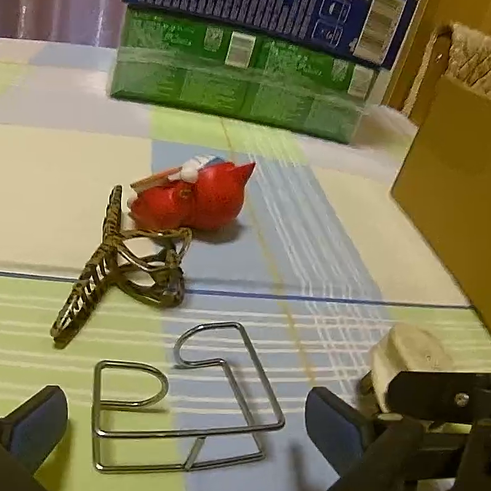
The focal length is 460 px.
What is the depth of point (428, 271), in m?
0.318
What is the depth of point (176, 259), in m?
0.229
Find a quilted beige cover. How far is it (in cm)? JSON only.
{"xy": [483, 62], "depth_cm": 57.1}
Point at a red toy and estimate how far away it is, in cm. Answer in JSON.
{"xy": [200, 195], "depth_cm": 25.7}
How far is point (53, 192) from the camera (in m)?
0.283
